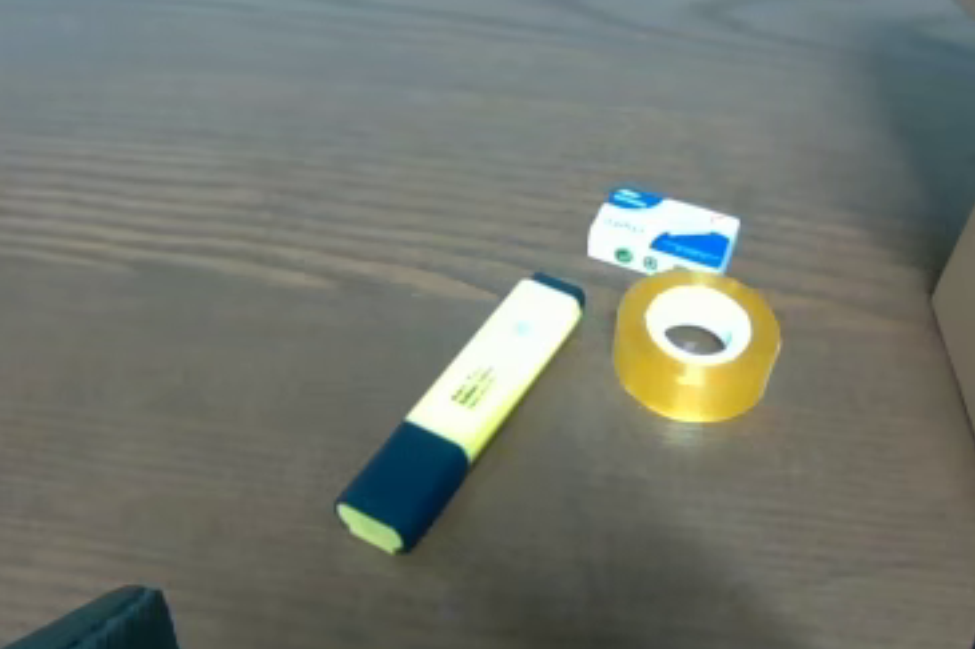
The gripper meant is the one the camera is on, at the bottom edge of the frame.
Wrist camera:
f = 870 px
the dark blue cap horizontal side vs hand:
Left
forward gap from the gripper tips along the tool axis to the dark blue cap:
13.3 cm
